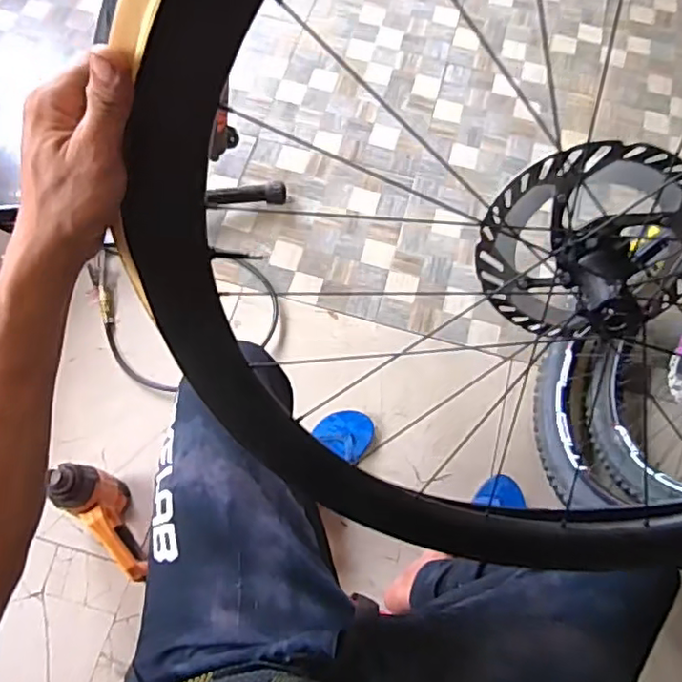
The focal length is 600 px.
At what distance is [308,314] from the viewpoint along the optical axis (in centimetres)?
128.9

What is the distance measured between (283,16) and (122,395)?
3.473 ft

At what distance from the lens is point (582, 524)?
55.6cm

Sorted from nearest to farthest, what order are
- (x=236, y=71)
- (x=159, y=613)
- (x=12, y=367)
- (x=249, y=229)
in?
(x=12, y=367)
(x=159, y=613)
(x=249, y=229)
(x=236, y=71)

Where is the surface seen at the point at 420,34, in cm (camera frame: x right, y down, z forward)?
(21.5, -83.1, 163.5)

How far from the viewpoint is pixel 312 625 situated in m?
0.573

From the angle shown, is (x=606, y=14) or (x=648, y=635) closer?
(x=648, y=635)

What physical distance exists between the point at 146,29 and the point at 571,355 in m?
1.055

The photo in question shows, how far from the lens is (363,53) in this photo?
5.205 ft

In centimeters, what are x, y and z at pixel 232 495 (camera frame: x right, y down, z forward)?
(-10.9, 15.5, 60.4)

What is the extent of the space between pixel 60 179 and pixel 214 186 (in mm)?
1097

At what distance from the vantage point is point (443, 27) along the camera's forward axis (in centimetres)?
164.4

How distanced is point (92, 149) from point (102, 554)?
0.949 metres

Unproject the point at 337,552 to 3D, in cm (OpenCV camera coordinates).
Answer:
(-0.7, 39.1, 111.3)

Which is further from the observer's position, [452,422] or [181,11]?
[452,422]

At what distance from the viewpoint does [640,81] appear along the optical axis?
1.625 meters

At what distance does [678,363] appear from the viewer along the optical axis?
3.385ft

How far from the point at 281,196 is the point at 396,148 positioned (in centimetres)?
31.8

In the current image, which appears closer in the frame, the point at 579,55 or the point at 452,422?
the point at 452,422

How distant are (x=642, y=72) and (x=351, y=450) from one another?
1.316 m

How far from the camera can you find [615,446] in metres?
1.088

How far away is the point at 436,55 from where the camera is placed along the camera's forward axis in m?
1.600

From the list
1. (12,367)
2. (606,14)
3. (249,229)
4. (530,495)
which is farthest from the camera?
(606,14)
